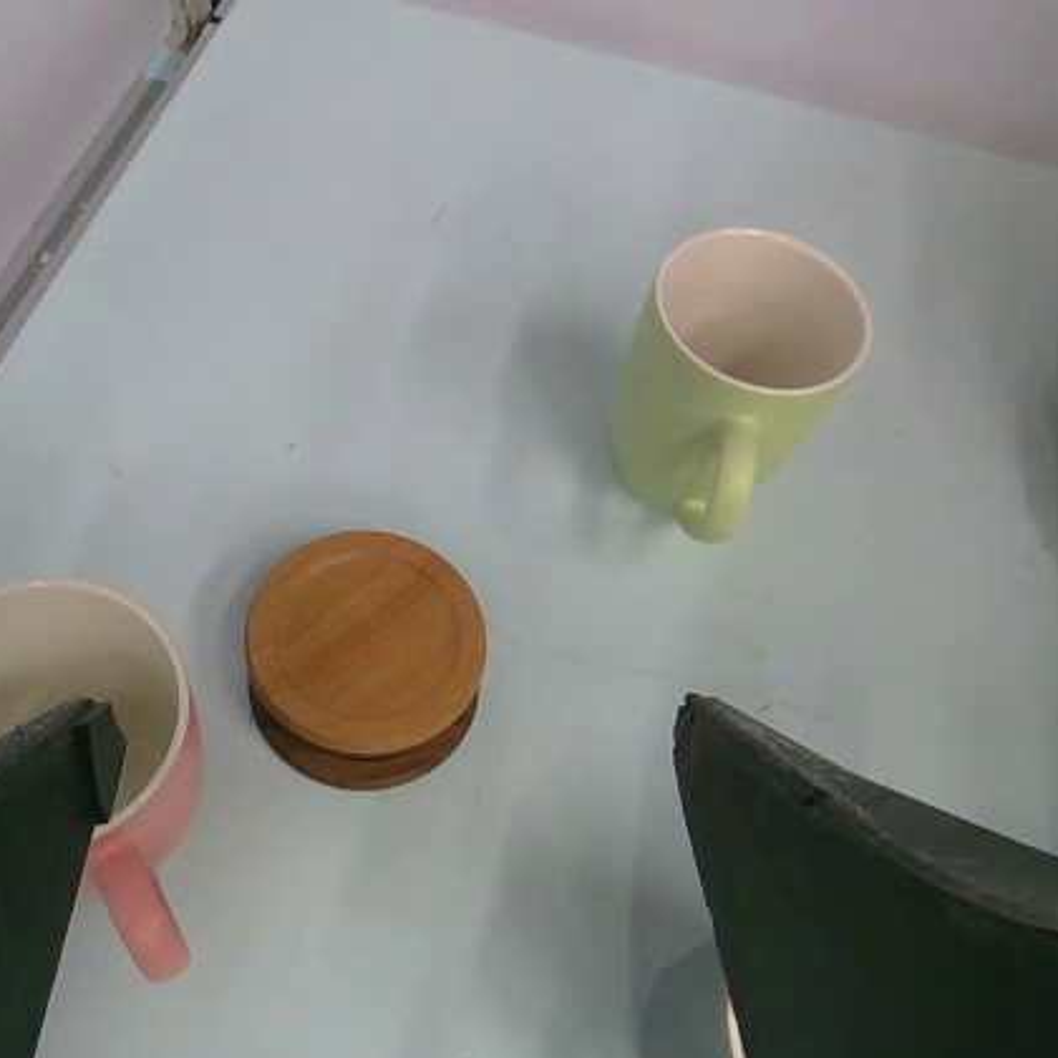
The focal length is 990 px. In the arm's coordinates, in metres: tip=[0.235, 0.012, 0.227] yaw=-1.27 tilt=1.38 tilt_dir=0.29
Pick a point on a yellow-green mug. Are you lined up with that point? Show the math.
Yellow-green mug: at (751, 338)
Going straight down, the gripper lands at: (361, 968)
Gap right in the picture: about 0.159 m
Gap up in the picture: about 0.239 m
Picture right, in the arm's axes = (cos(yaw), sin(yaw)) = (cos(-1.27), sin(-1.27)) = (0.296, -0.955)
Picture up, in the arm's axes = (-sin(yaw), cos(yaw)) = (0.955, 0.296)
Move = gap right * picture right + gap up * picture up = 0.159 * (0.296, -0.955) + 0.239 * (0.955, 0.296) = (0.275, -0.081) m
New position = tip + move = (0.235, 0.012) + (0.275, -0.081) = (0.510, -0.069) m
Length of the move = sqrt(0.275^2 + (-0.081)^2) = 0.287 m
Lined up (within 0.02 m)? 0.287 >= 0.02, so no
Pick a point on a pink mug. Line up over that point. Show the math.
Pink mug: at (28, 648)
Going straight down, the gripper lands at: (361, 968)
Gap right in the picture: about -0.105 m
Gap up in the picture: about 0.082 m
Picture right, in the arm's axes = (cos(yaw), sin(yaw)) = (cos(-1.27), sin(-1.27)) = (0.296, -0.955)
Picture up, in the arm's axes = (-sin(yaw), cos(yaw)) = (0.955, 0.296)
Move = gap right * picture right + gap up * picture up = -0.105 * (0.296, -0.955) + 0.082 * (0.955, 0.296) = (0.047, 0.125) m
New position = tip + move = (0.235, 0.012) + (0.047, 0.125) = (0.282, 0.137) m
Length of the move = sqrt(0.047^2 + 0.125^2) = 0.134 m
Lined up before moving (within 0.02 m)? 0.134 >= 0.02, so no
